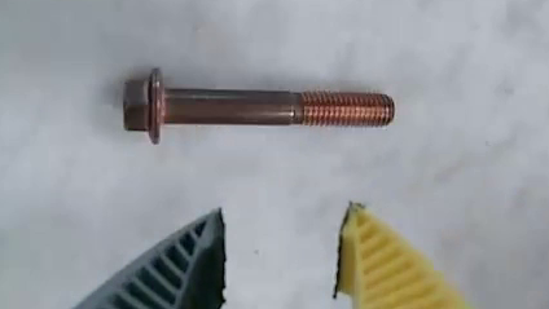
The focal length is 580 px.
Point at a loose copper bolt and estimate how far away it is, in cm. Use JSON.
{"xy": [258, 105], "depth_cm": 17.2}
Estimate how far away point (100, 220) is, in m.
0.179
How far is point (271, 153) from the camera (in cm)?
18.2
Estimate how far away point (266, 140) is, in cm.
18.1
